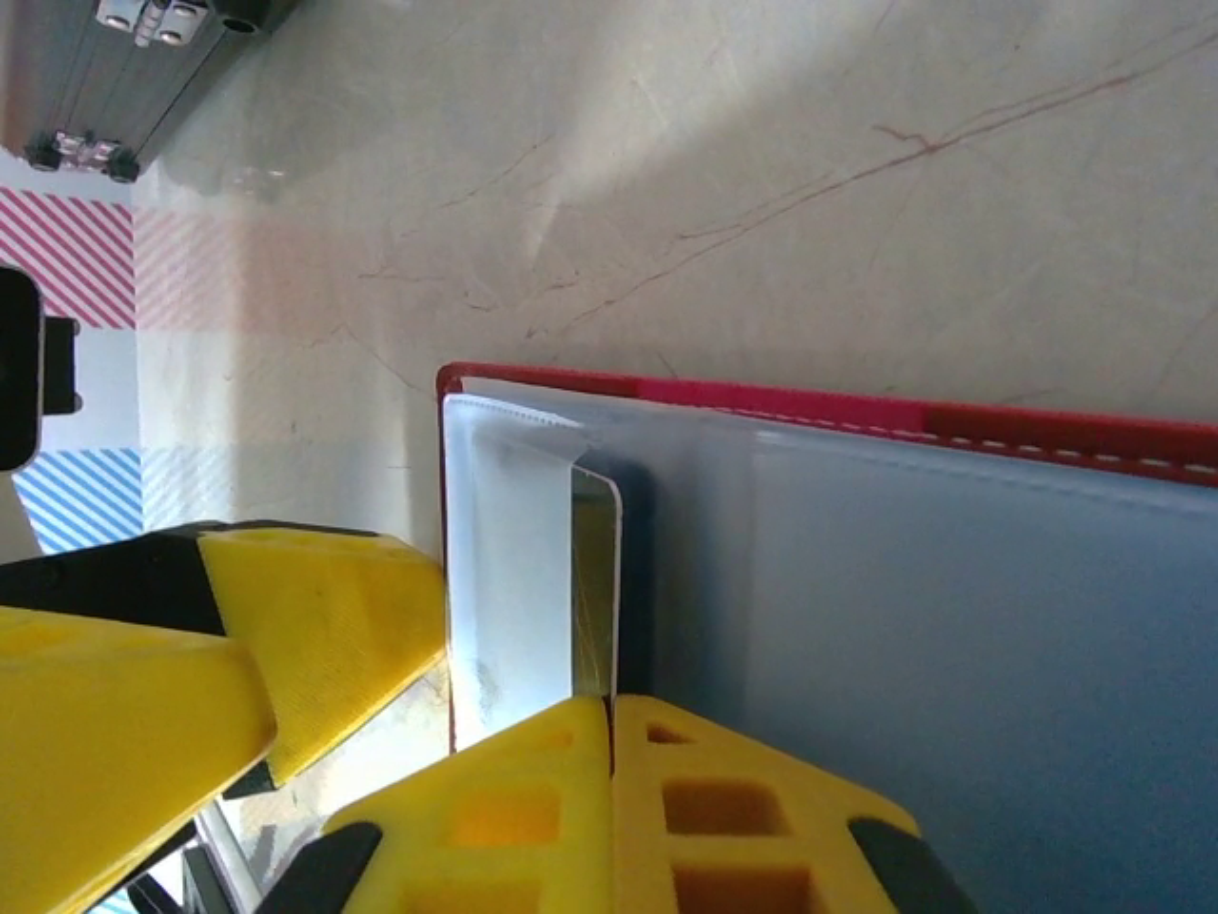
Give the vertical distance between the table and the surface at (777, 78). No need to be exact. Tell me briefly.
It's 0 inches up.

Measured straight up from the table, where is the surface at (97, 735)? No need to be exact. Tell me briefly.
Its height is 3 inches.

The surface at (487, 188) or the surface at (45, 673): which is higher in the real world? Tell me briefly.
The surface at (45, 673) is higher.

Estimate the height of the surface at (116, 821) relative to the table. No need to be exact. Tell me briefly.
It's 3 inches up.

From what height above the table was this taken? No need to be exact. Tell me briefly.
It's 3 inches up.

